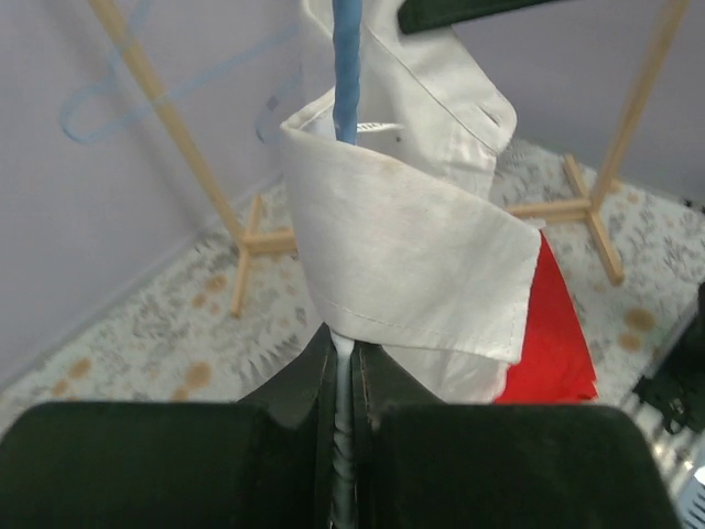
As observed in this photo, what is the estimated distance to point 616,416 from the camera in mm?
34

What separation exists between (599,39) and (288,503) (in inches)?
33.71

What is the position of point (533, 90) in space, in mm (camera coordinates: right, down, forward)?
(350, -352, 832)

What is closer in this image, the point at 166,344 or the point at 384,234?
the point at 384,234

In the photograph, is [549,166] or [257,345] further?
[549,166]

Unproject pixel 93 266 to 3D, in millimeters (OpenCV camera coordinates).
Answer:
(-456, -7, 737)

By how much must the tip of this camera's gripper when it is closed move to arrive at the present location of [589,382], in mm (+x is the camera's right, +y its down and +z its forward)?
(305, 126, 396)

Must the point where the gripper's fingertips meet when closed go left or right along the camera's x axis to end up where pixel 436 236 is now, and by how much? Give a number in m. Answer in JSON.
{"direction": "right", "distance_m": 0.026}

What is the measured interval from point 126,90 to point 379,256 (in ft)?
2.248

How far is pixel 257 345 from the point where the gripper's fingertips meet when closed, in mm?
559

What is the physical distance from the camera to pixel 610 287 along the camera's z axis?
2.071 feet

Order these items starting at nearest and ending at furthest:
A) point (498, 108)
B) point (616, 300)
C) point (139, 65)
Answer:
point (498, 108) → point (139, 65) → point (616, 300)

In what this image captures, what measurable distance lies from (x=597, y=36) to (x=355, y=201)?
0.794 meters

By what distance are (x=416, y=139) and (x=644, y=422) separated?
0.507 meters

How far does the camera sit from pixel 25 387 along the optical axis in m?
0.708

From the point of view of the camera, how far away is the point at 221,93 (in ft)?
2.435

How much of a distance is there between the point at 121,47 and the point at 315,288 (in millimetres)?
507

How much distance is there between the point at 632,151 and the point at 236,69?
0.724 metres

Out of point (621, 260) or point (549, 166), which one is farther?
point (549, 166)

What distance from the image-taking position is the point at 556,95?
803mm

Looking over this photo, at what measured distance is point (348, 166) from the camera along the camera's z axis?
9.9 cm

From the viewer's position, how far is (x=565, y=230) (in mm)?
704

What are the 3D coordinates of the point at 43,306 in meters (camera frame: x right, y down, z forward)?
(-0.525, 0.062, 0.713)

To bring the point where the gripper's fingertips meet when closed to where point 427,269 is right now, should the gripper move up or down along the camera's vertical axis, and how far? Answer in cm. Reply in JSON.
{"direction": "up", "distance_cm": 1.9}

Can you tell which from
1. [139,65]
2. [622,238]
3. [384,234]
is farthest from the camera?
[622,238]

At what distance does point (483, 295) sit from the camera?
0.147m

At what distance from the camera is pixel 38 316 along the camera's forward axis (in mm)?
714
